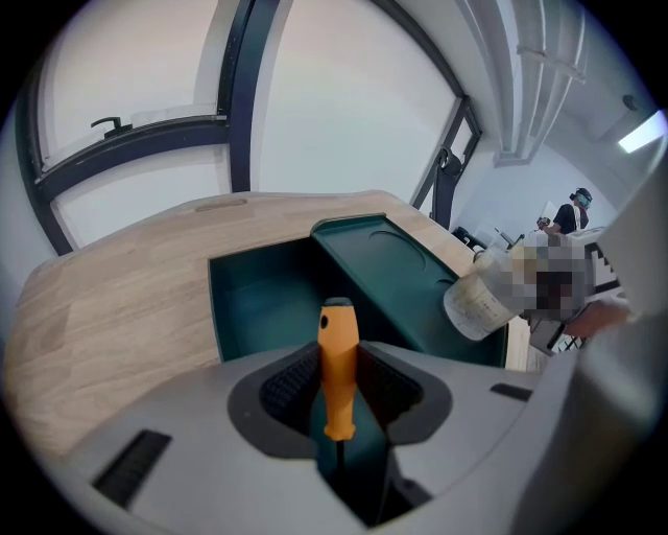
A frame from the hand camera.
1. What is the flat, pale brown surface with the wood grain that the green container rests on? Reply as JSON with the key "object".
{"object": "table"}
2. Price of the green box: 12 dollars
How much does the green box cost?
12 dollars
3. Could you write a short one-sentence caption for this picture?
A gripper holds an orange-handled tool over a dark green box on a wooden table.
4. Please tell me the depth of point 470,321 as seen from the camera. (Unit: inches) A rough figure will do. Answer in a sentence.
Point 470,321 sits about 4 in away.
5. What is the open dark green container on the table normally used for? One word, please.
Storage
